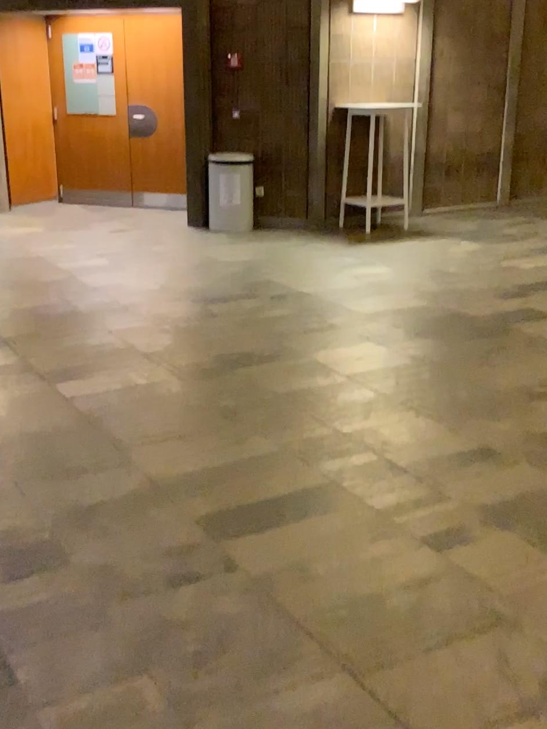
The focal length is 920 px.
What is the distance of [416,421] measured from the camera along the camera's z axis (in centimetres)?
406

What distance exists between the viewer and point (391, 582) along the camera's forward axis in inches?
111

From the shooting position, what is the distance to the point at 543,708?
2264mm

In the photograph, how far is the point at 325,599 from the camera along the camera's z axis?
2.71 meters

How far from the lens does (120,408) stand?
4.19m

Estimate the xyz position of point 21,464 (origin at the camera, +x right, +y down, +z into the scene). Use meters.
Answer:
(-0.99, 0.39, 3.60)

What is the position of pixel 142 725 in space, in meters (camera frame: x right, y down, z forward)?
(-0.31, 0.86, 2.20)

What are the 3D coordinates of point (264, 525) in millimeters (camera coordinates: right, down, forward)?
(-30, 550, 3149)

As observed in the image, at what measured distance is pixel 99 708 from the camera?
7.38 feet

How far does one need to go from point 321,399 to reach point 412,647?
1.92m

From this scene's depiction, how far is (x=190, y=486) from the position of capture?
344cm

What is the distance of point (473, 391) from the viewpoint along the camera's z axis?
4422mm

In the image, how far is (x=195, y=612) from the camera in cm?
264

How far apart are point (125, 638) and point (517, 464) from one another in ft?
5.87
